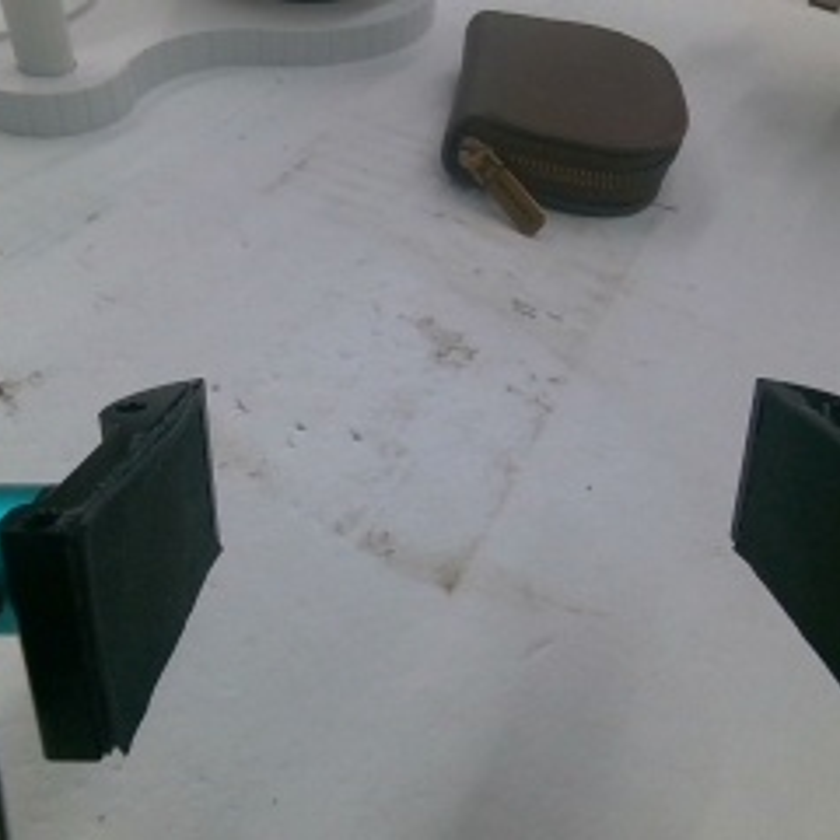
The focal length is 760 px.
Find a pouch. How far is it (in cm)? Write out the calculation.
Position in the image: (565, 127)
Edges: (454, 107), (673, 153)
Size in pixels = √((673 - 454)² + (153 - 107)²) = 224 px
Real size ≈ 7.7 cm
Distance from the camera = focal length × real size / size in pixels = 760 × 7.7 / 224 = 26.1 cm
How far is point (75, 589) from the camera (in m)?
0.07
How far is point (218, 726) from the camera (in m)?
0.14
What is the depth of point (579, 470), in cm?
19.4
